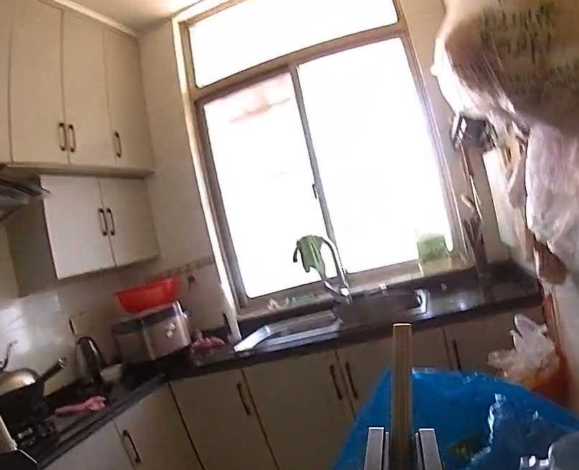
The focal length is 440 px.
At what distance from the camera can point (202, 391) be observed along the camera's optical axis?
1.62 meters

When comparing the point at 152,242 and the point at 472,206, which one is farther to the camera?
the point at 152,242

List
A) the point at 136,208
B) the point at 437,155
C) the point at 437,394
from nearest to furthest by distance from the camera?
the point at 437,394, the point at 437,155, the point at 136,208

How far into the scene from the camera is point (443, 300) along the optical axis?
150.5 cm

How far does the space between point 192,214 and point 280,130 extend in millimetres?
602

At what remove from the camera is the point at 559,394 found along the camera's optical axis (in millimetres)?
992

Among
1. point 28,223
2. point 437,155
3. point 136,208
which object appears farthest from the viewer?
point 136,208

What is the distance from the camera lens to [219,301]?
2177mm

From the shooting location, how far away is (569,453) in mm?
310

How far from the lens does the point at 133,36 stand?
226.7 centimetres

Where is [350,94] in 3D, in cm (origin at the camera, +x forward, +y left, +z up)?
(205.0, -26.4, 68.9)

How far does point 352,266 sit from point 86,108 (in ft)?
4.89

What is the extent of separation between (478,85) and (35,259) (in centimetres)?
174.6

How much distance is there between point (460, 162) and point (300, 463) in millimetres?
1382

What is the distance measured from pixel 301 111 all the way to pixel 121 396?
1.50 meters

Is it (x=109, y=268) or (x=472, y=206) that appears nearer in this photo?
(x=472, y=206)

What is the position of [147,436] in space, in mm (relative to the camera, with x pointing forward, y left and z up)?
(1444, 559, -697)

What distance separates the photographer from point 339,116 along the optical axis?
6.797ft

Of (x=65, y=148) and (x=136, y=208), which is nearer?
(x=65, y=148)

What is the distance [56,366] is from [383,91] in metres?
1.76

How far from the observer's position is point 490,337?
49.93 inches

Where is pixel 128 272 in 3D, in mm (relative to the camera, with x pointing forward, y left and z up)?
(2385, 926, -172)

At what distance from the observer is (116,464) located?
1247 mm
